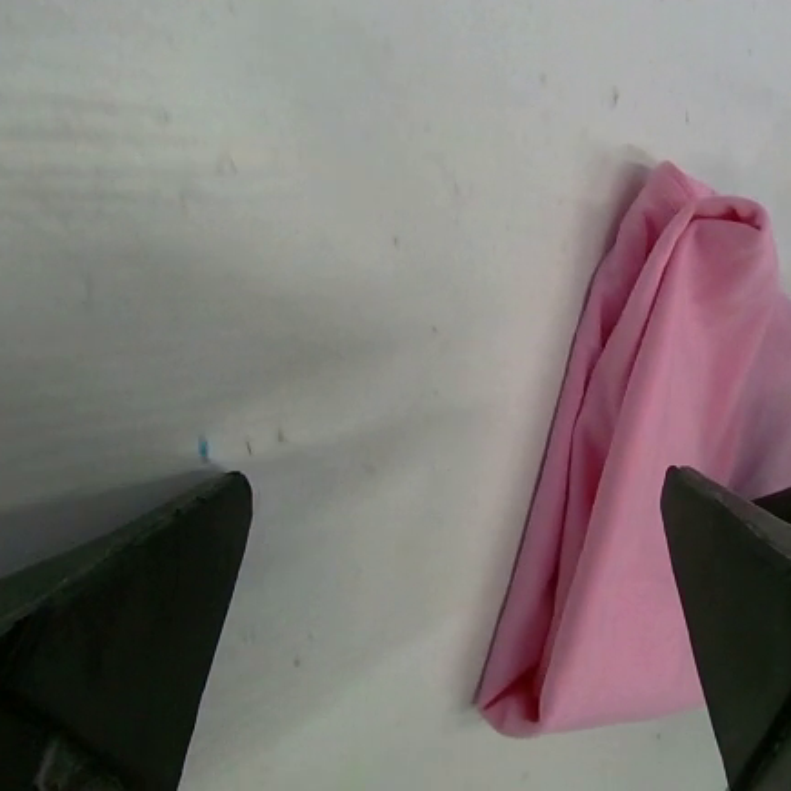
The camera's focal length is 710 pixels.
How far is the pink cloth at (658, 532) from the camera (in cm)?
26.1
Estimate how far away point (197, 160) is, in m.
0.134
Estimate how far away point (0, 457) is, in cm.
11.6
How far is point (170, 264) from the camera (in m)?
0.133
